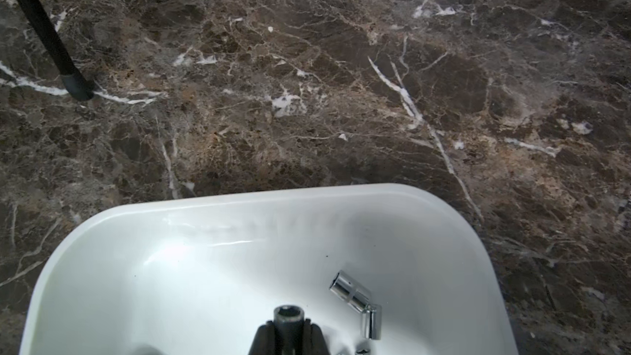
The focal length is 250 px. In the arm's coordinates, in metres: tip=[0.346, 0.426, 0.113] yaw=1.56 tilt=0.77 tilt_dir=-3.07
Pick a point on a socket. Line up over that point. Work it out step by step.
Socket: at (289, 317)
Spot straight below the gripper: (286, 333)
Offset right in the picture ≈ 0.001 m
Offset up in the picture ≈ 0.007 m
Picture right, in the arm's axes = (cos(yaw), sin(yaw)) = (cos(1.56), sin(1.56)) = (0.011, 1.000)
Picture up, in the arm's axes = (-sin(yaw), cos(yaw)) = (-1.000, 0.011)
Move = offset right * picture right + offset up * picture up = 0.001 * (0.011, 1.000) + 0.007 * (-1.000, 0.011) = (-0.007, 0.001) m
Target = tip + move = (0.346, 0.426) + (-0.007, 0.001) = (0.339, 0.427) m
Length of the move = sqrt((-0.007)^2 + 0.001^2) = 0.007 m
Lined up already (within 0.02 m)? 0.007 < 0.02, so yes
